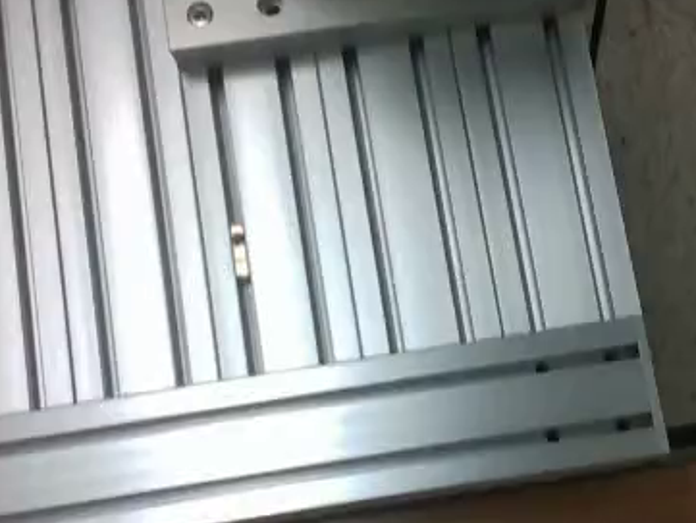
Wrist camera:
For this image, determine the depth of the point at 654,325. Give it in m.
1.274 meters

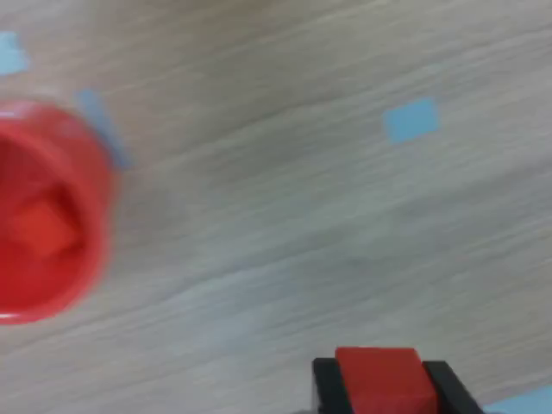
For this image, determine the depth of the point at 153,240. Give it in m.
0.303 meters

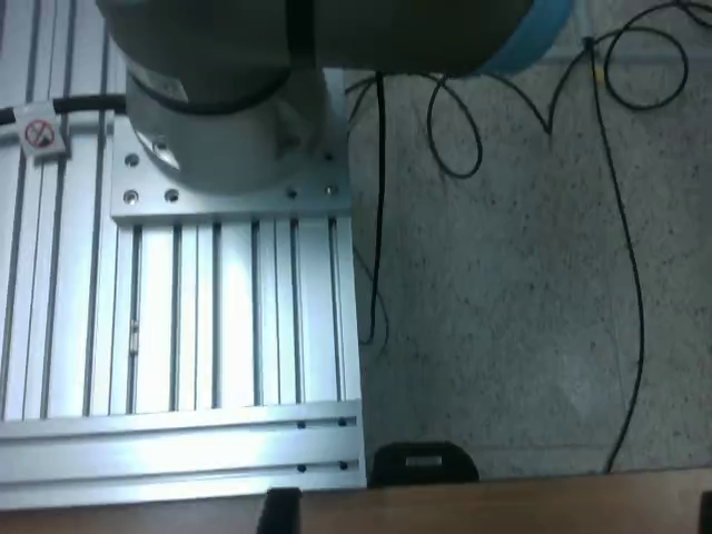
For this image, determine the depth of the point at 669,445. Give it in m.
1.276 meters

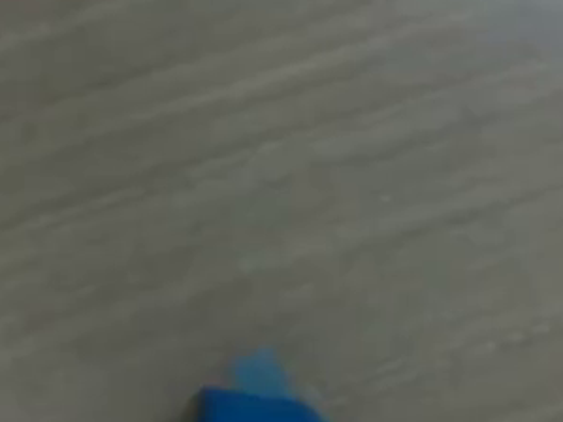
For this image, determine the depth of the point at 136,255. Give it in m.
0.259 meters

